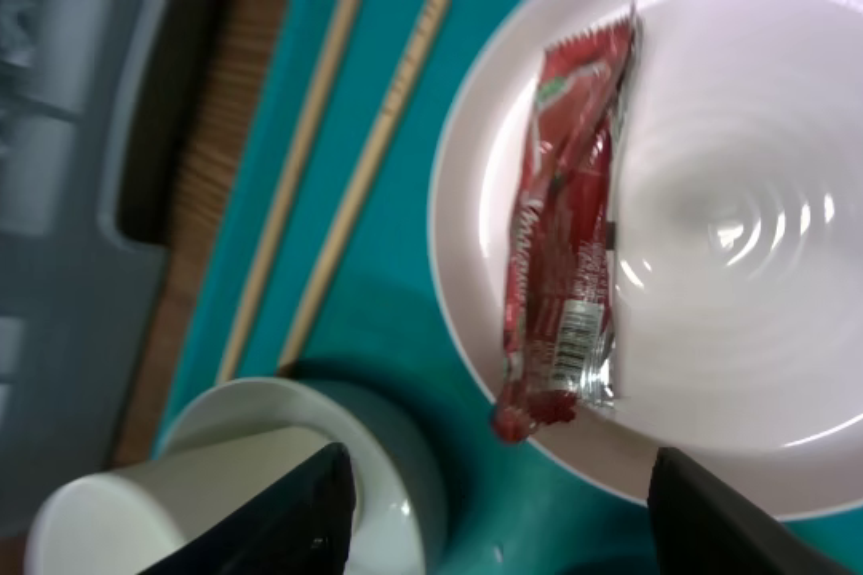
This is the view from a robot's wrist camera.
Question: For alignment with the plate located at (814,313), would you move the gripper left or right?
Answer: right

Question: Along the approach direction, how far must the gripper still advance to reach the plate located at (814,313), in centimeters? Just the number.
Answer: 7.5

